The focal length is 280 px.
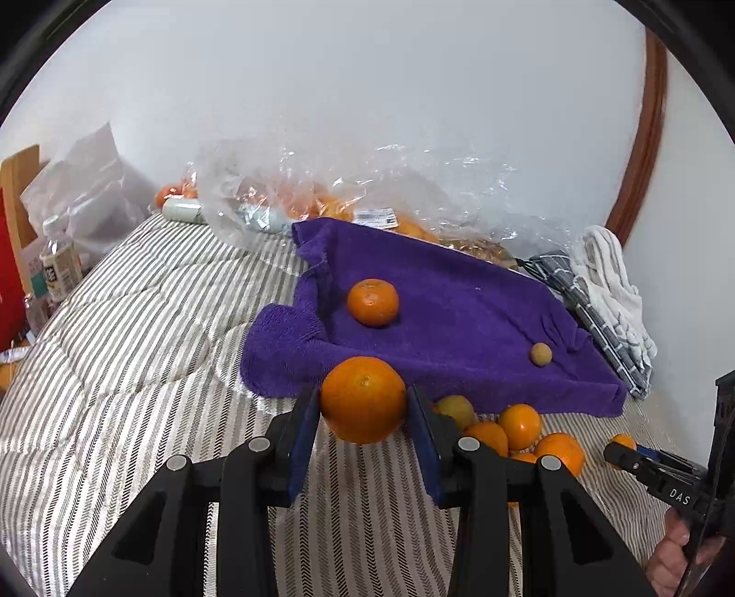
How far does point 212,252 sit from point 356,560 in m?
0.287

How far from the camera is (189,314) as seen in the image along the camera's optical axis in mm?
189

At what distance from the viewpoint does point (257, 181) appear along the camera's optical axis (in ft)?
0.995

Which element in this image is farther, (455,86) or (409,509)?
(455,86)

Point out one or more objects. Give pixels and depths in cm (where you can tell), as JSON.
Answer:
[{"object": "clear plastic bag", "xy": [349, 193]}, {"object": "purple towel", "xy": [460, 317], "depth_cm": 27.6}, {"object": "small brownish-green fruit", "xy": [541, 354], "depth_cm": 23.9}, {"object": "bottle", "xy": [58, 269]}]

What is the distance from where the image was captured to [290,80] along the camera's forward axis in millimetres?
312

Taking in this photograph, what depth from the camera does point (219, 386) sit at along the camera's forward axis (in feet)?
0.500

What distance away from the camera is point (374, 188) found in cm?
36.8

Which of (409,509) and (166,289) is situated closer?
(409,509)

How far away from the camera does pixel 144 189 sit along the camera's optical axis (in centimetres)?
37.6

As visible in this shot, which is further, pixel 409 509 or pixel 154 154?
pixel 154 154

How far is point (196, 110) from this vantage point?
12.29 inches

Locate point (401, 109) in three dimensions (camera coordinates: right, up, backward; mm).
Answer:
(62, 335, -361)

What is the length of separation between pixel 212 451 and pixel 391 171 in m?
0.406

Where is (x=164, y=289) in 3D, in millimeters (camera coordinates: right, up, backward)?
(-171, 25, -199)

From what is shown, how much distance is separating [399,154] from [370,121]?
7.6 centimetres

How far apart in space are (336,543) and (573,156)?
721mm

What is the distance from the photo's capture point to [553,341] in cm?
29.5
